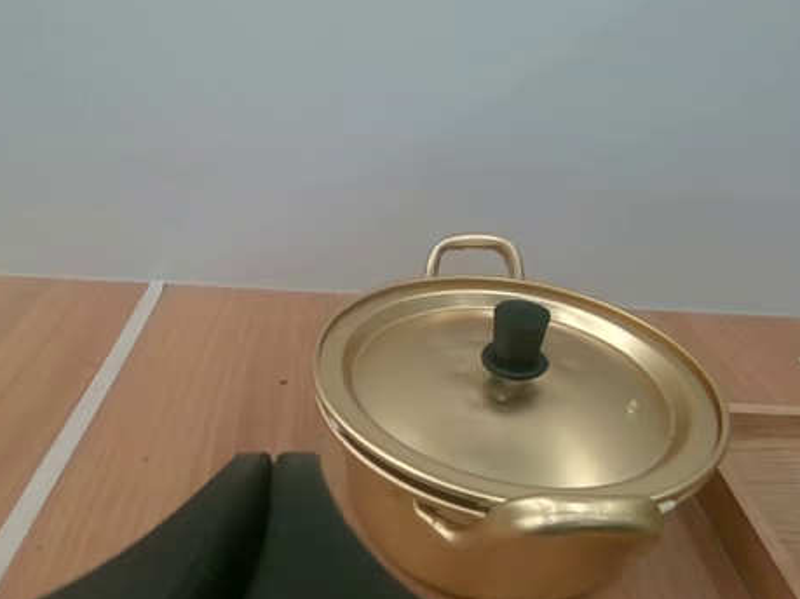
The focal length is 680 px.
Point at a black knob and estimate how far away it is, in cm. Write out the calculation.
Position in the image: (518, 340)
Edge pixels: (514, 380), (517, 300)
Apparent size = √((517 − 514)² + (380 − 300)²) = 80 px
Real size ≈ 3.4 cm
Distance from the camera = focal length × real size / apparent size = 680 × 3.4 / 80 = 28.9 cm
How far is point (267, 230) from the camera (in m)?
0.48
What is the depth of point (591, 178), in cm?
45.3
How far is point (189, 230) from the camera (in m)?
0.48
